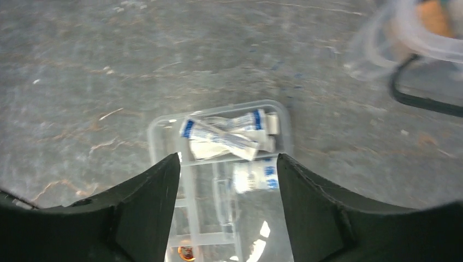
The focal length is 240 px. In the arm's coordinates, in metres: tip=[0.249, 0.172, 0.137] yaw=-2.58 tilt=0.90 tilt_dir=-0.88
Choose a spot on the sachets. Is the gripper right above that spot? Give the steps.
Sachets: pixel (224, 137)
Going straight down, the gripper lands at: (243, 147)
Gap right in the image ≈ -0.021 m
Gap up in the image ≈ 0.011 m
Image right, in the arm's axes = (cos(yaw), sin(yaw)) = (cos(-2.58), sin(-2.58)) = (-0.846, -0.533)
Image up, in the arm's axes = (-sin(yaw), cos(yaw)) = (0.533, -0.846)
Move = gap right × image right + gap up × image up = -0.021 × (-0.846, -0.533) + 0.011 × (0.533, -0.846) = (0.024, 0.002) m
Goal = tip + move = (0.249, 0.172) + (0.024, 0.002) = (0.273, 0.174) m
Length of the move = √(0.024² + 0.002²) = 0.024 m
Lined up (within 0.02 m)? 0.024 ≥ 0.02, so no
